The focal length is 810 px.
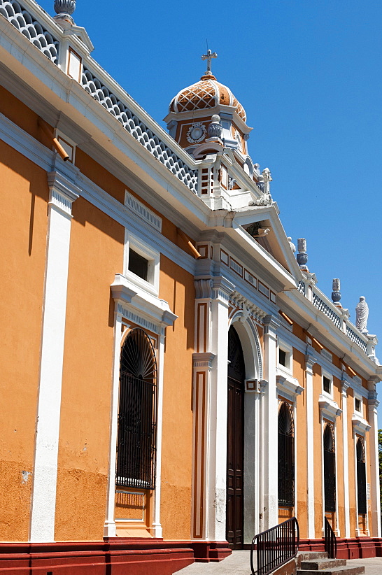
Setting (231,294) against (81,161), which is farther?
(231,294)

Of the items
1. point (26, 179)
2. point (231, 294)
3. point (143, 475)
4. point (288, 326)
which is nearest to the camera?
point (26, 179)

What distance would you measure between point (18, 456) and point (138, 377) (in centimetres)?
362

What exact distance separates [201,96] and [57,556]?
561 inches

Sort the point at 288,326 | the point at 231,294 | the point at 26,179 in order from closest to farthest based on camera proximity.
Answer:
the point at 26,179, the point at 231,294, the point at 288,326

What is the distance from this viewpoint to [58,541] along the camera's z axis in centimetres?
1022

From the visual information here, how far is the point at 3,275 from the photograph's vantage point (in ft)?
31.8

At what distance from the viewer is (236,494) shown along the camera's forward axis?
54.5 ft

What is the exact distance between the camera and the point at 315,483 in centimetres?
2179

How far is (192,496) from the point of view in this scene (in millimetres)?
14368

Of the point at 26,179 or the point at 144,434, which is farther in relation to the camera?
the point at 144,434

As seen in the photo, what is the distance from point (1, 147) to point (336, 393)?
17.7 m

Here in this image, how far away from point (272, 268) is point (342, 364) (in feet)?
31.4

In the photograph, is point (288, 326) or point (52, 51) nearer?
point (52, 51)

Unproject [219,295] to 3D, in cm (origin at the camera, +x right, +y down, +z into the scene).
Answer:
(53, 15, 1525)

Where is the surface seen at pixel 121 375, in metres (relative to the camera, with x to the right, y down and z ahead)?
(-1.06, 1.35, 12.36)

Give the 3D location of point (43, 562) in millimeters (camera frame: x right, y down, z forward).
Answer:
(-1774, 3290, 9736)

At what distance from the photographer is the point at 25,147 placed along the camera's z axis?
1032 cm

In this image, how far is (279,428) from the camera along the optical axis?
19112 mm

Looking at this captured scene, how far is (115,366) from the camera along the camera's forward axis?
12.1m

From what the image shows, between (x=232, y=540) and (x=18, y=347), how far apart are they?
8235 millimetres

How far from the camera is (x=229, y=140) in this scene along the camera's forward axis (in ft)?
66.3

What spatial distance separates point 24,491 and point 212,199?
7.32m
